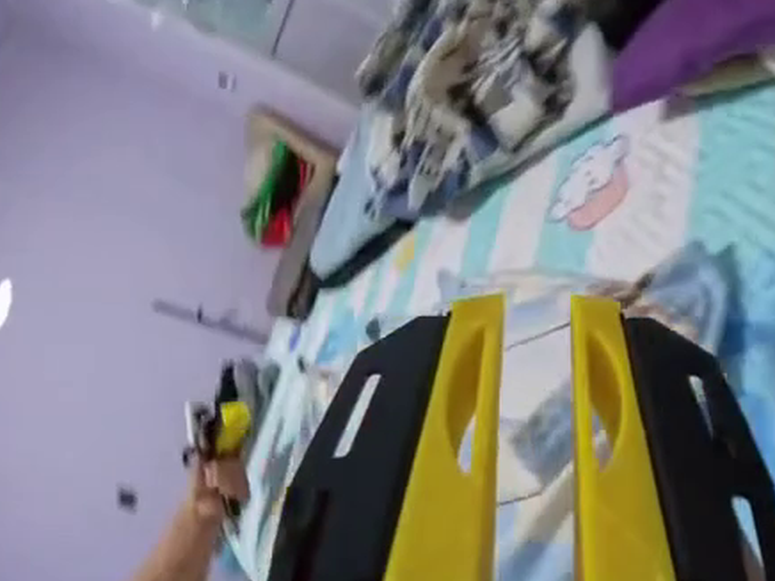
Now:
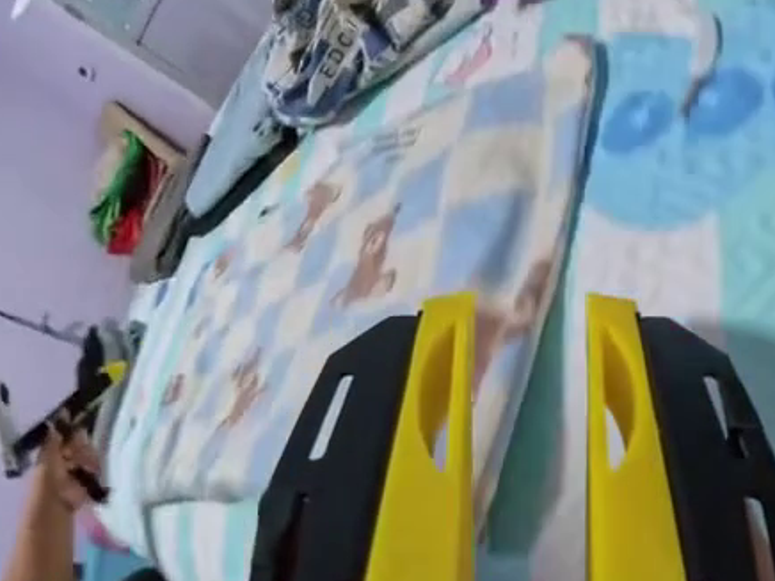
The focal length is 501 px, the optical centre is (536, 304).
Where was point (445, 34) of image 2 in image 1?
[568, 133]
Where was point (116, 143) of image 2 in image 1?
[264, 146]
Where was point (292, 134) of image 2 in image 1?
[403, 221]
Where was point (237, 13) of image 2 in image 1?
[367, 21]
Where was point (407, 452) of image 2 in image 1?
moved
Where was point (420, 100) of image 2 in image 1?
[537, 239]
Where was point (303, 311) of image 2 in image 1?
hidden
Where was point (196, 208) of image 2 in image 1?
[319, 269]
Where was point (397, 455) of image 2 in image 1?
moved
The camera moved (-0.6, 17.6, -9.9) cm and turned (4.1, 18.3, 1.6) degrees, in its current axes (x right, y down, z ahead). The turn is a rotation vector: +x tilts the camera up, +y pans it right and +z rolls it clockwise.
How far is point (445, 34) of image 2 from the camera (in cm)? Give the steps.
In image 1: (568, 133)
Lens distortion: too large to triangulate
Estimated depth ≈ 47.7 cm
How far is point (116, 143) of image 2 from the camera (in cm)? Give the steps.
In image 1: (264, 146)
Lens distortion: too large to triangulate
Estimated depth ≈ 186.0 cm
